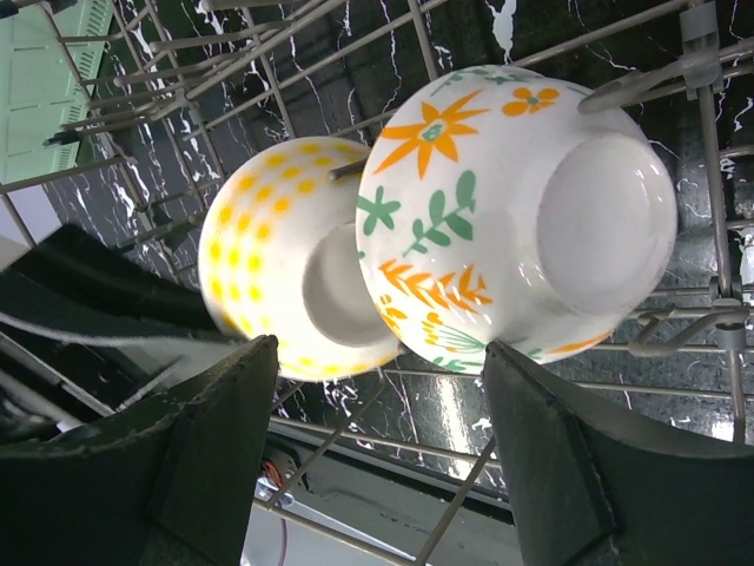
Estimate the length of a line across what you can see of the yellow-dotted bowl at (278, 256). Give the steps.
Actual span ≈ 10.7 cm
Opposite edges: (272, 148), (309, 379)
Span in the image = √((309 - 272)² + (379 - 148)²) = 234 px
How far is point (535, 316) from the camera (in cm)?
13.9
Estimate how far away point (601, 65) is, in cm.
21.7
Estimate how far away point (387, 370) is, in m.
0.409
